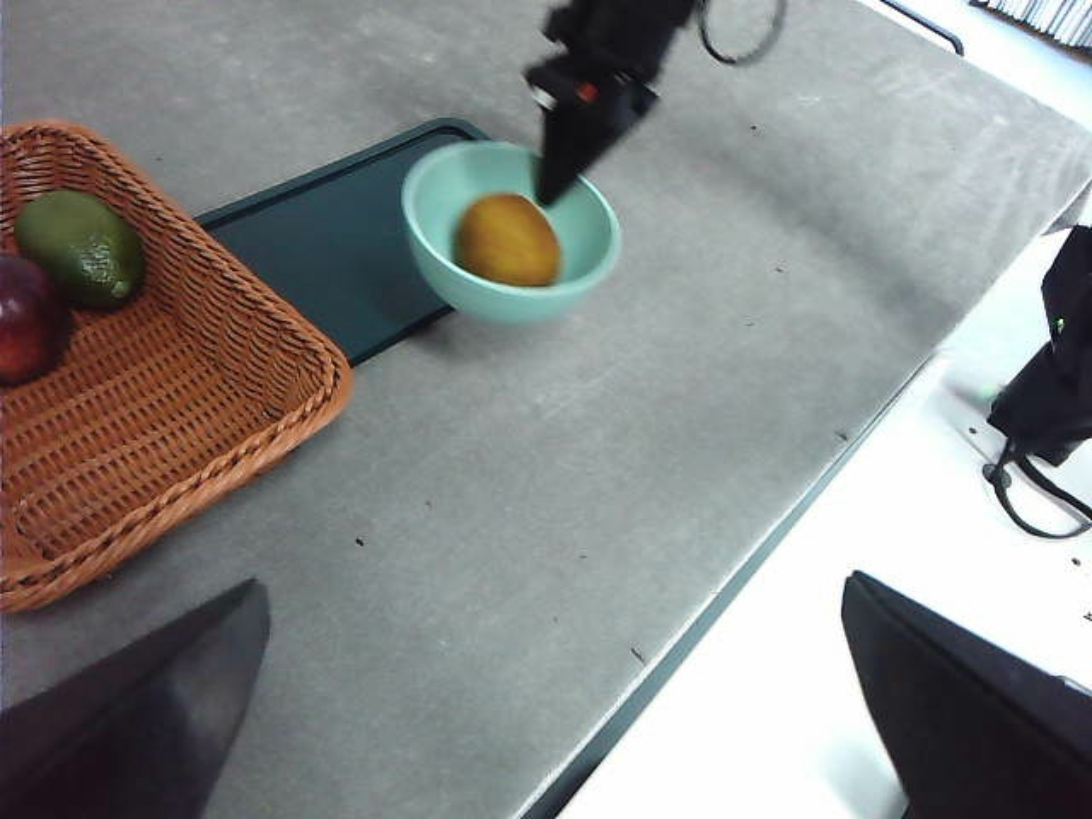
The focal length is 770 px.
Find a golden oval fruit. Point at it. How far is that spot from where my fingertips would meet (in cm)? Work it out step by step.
Where the fingertips would meet: pixel (565, 596), depth ≈ 12.3 cm
Golden oval fruit: pixel (509, 238), depth ≈ 47.5 cm
Ahead = object depth - fingertip depth = 47.5 - 12.3 = 35.2 cm
Right of the fingertips ≈ -3.2 cm
Down from the fingertips ≈ -13.6 cm
Total distance = sqrt(ahead^2 + right^2 + down^2) = sqrt(35.2^2 + (-3.2)^2 + (-13.6)^2) = 37.9 cm
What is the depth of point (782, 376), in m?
0.545
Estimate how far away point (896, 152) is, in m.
0.756
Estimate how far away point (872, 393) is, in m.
0.550
